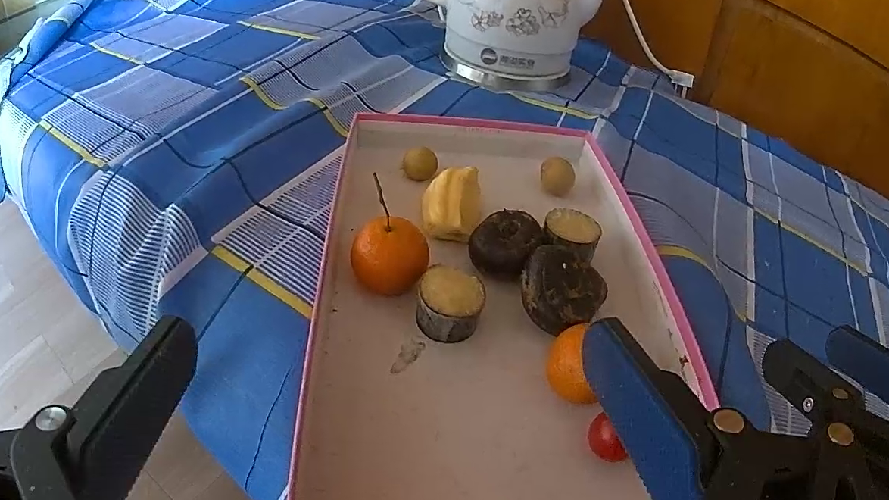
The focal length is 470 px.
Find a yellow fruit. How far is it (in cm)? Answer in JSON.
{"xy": [453, 195], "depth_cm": 27.7}
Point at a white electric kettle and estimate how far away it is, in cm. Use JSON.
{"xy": [516, 1], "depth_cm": 41.8}
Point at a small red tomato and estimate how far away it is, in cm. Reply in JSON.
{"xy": [604, 442], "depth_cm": 16.0}
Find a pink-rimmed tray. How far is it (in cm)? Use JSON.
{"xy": [440, 469], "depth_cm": 16.9}
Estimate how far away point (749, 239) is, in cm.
30.0
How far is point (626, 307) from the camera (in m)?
0.239
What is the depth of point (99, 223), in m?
0.294
